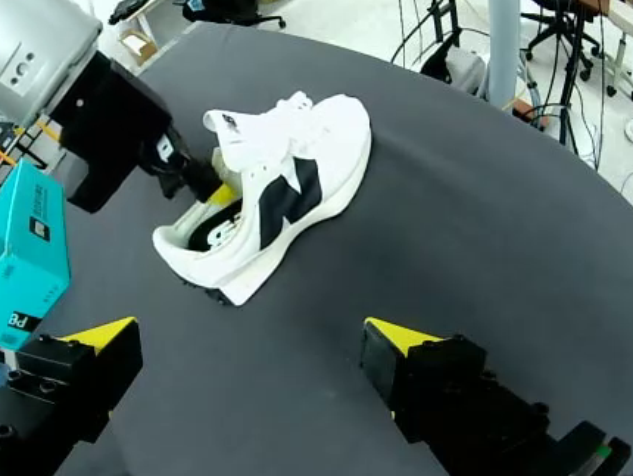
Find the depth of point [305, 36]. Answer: 76.7 in
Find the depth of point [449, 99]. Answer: 14.6 in
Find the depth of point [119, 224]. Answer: 18.8 in
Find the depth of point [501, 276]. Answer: 10.6 in
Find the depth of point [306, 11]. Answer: 84.0 in
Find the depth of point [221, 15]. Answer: 68.8 in
